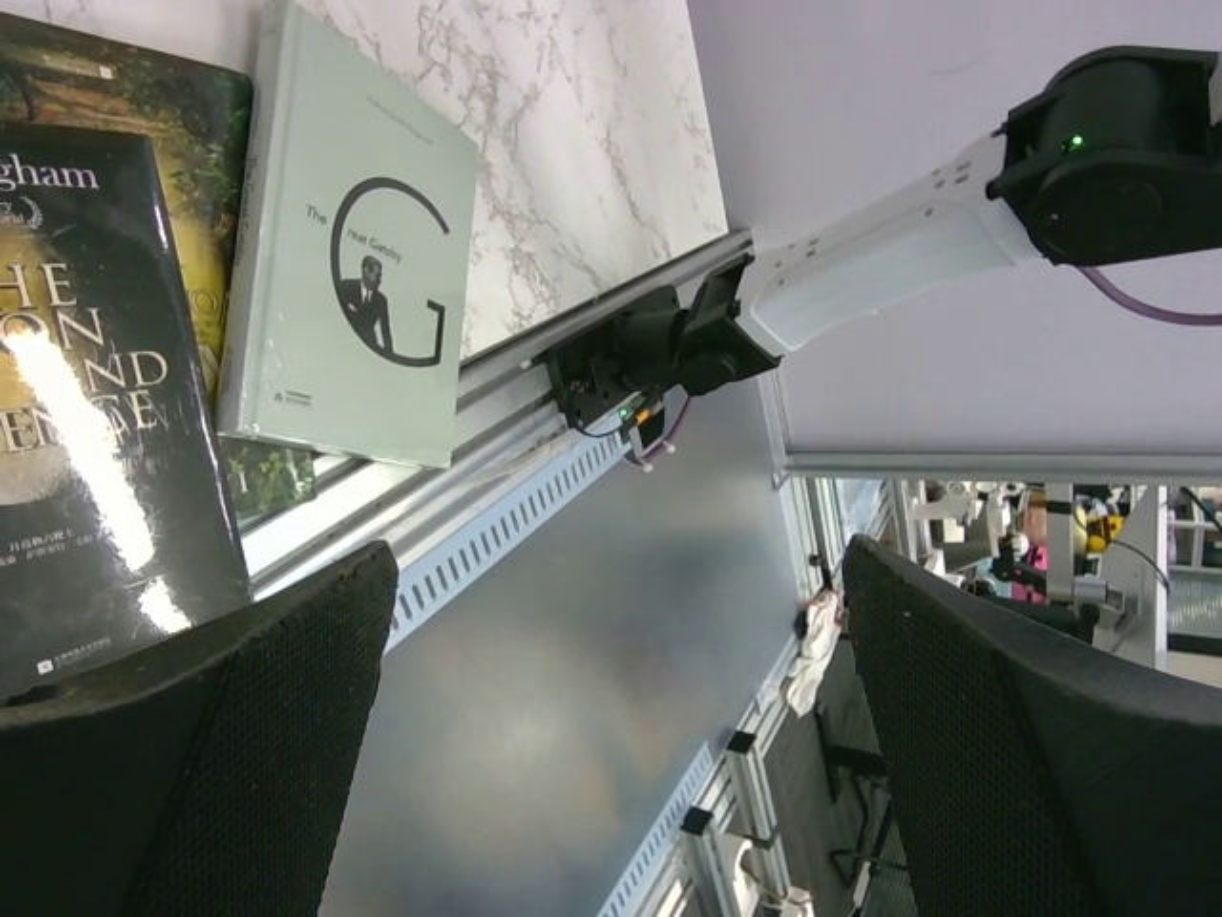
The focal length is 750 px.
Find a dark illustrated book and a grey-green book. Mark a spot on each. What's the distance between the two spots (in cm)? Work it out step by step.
Dark illustrated book: at (121, 553), depth ≈ 30.6 cm
Grey-green book: at (358, 201), depth ≈ 39.9 cm
Difference across the image ≈ 18.9 cm
Depth difference = 39.9 - 30.6 = 9.3 cm
Total distance = √(difference across the image² + depth difference²) = √(18.9² + 9.3²) = 21.1 cm
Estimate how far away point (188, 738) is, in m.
0.080
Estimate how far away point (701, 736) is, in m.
0.776
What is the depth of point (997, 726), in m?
0.088
